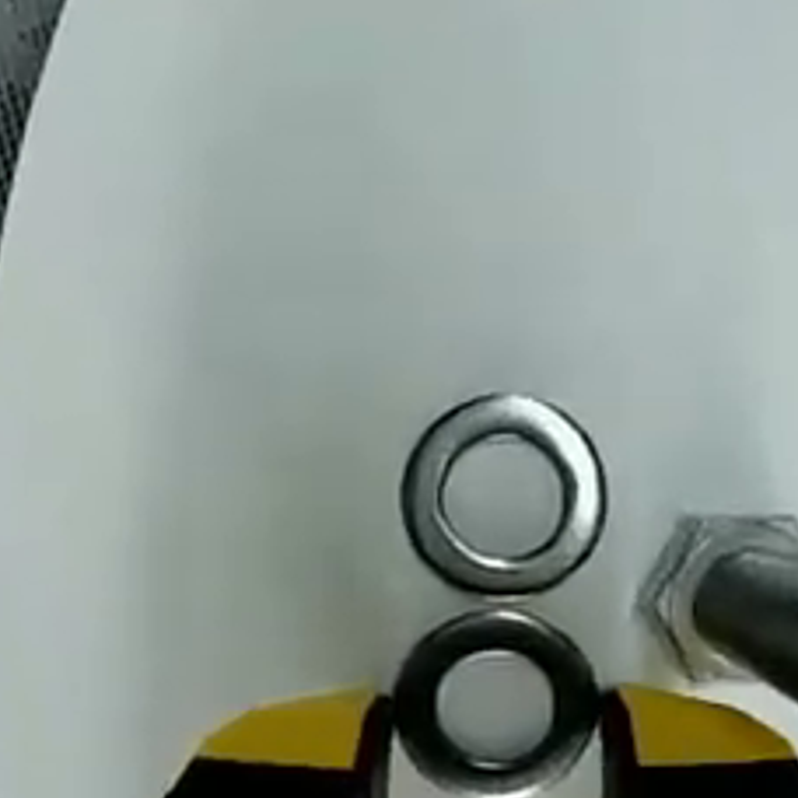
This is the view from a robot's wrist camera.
Quick one: is the small steel washer at <537, 425> under 7 cm wide?
a. Yes
b. No
=> a.
Range to the small steel washer at <537, 425>?
a. 7 cm
b. 13 cm
c. 9 cm
=> b.
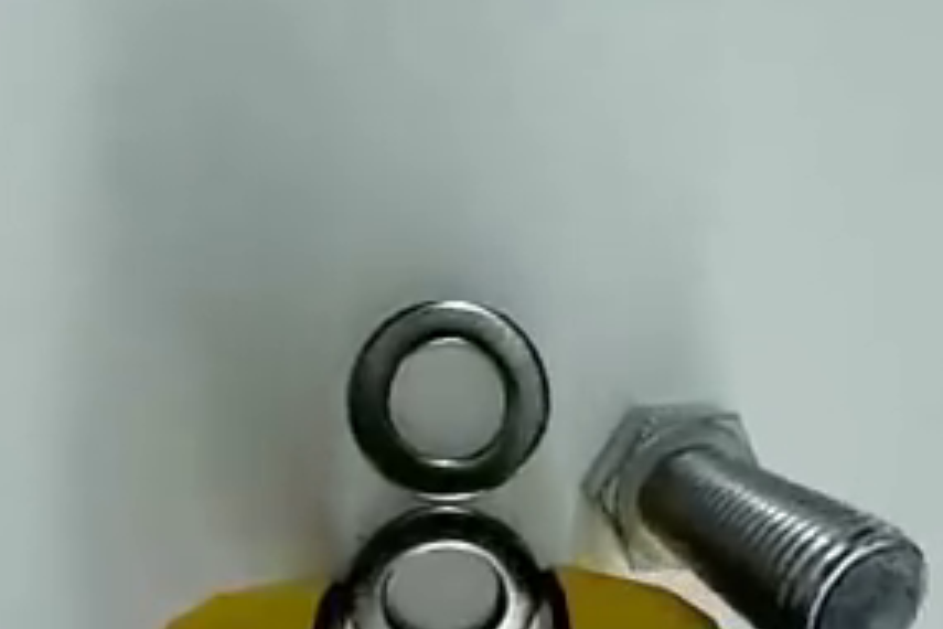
Quick one: is the small washer at <418, 326> under 6.4 cm wide?
a. Yes
b. No
=> a.
Range to the small washer at <418, 326>?
a. 9 cm
b. 13 cm
=> b.
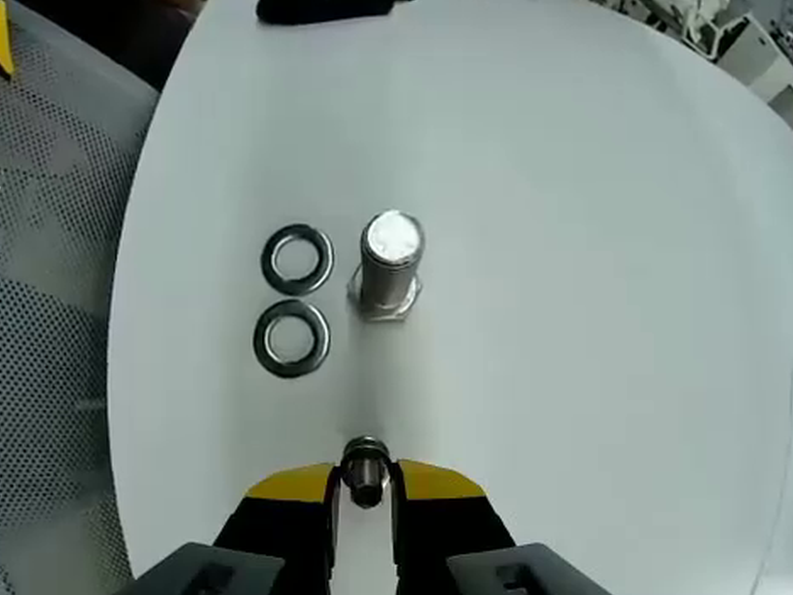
Range to the black mouse?
a. 20 cm
b. 9 cm
=> a.
